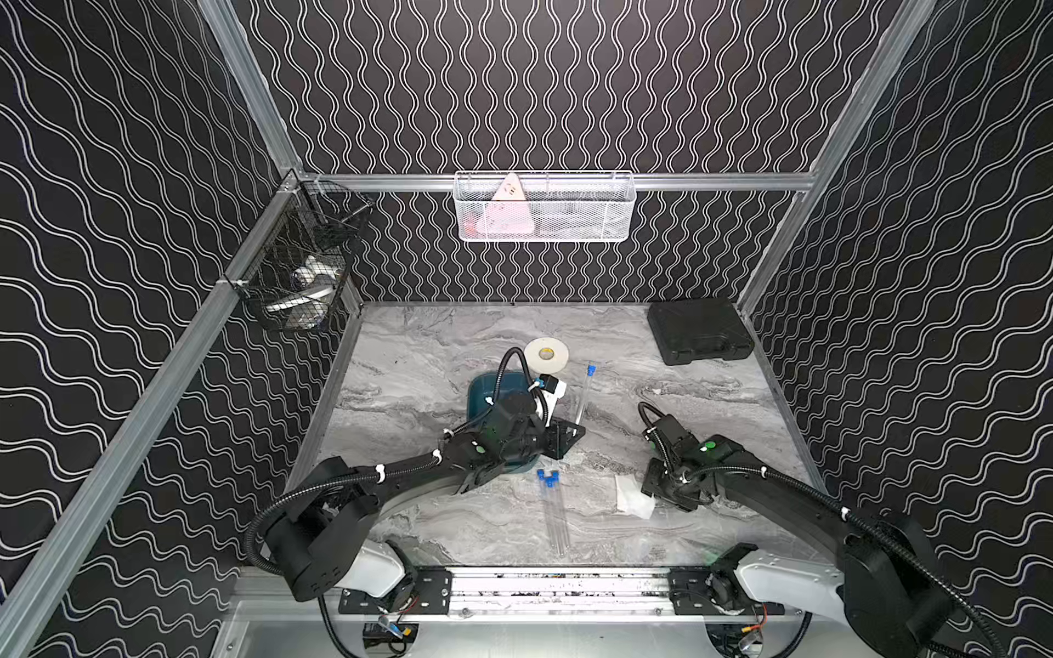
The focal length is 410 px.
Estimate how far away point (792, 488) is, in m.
0.526
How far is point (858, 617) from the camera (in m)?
0.444
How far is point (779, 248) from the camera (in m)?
1.076
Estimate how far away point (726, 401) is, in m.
1.027
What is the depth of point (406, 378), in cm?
107.1
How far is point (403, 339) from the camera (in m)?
1.156
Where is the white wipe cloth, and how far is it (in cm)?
(629, 498), 84.9 cm
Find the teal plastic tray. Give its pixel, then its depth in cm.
(481, 386), 98.6 cm
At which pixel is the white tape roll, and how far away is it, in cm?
(543, 356), 110.9 cm
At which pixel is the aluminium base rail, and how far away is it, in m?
(399, 591), 0.652 m
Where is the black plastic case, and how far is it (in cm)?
(687, 330), 109.8 cm
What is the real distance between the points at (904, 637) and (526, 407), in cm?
48.9
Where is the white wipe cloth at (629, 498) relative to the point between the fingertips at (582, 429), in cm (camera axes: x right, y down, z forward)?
10.2, 15.2, 4.1
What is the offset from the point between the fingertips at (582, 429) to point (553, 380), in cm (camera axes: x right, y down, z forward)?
-6.1, -10.2, -5.1
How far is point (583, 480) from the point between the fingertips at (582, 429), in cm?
16.0
